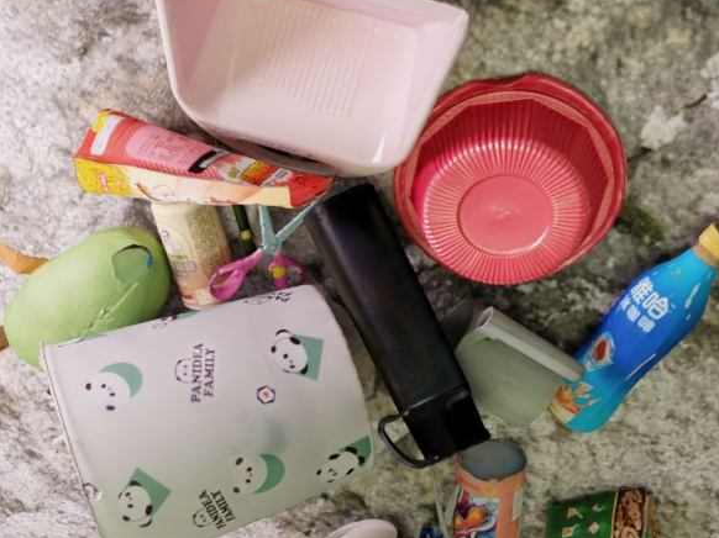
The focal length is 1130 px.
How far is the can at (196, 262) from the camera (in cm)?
104.7
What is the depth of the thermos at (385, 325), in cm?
97.3
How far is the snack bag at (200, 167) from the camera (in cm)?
95.1
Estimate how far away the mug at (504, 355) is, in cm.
101.6
